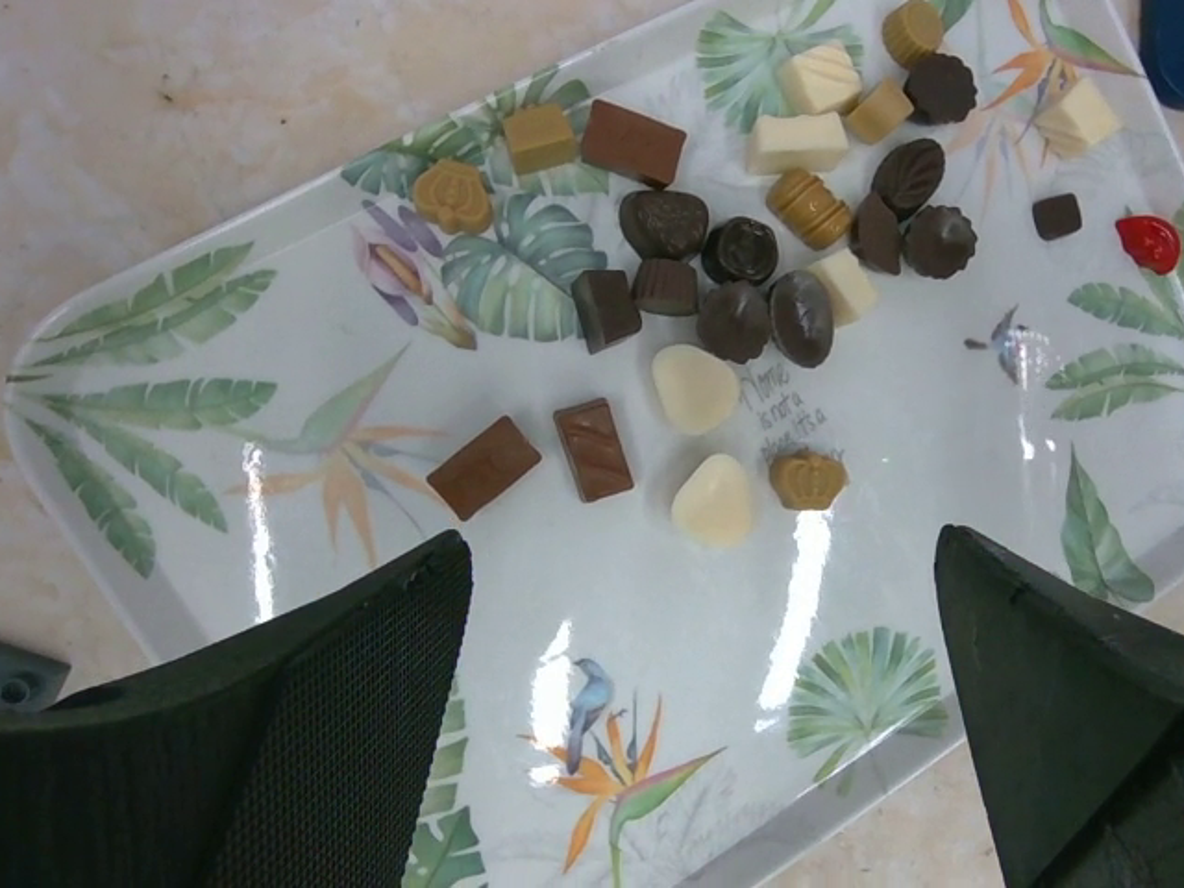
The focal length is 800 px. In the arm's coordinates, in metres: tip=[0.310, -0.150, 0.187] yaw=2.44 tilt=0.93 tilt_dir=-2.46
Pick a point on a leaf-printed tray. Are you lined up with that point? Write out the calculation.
Leaf-printed tray: at (250, 387)
Spot straight below the gripper: (600, 508)
Error right in the image ~ -0.124 m
Error up in the image ~ 0.043 m
Image right, in the arm's axes = (cos(yaw), sin(yaw)) = (cos(2.44), sin(2.44)) = (-0.764, 0.645)
Image up, in the arm's axes = (-sin(yaw), cos(yaw)) = (-0.645, -0.764)
Move = error right * image right + error up * image up = -0.124 * (-0.764, 0.645) + 0.043 * (-0.645, -0.764) = (0.067, -0.113) m
New position = tip + move = (0.310, -0.150) + (0.067, -0.113) = (0.377, -0.263) m
Length of the move = sqrt(0.067**2 + (-0.113)**2) = 0.131 m
Lined up (within 0.02 m)? 0.131 >= 0.02, so no
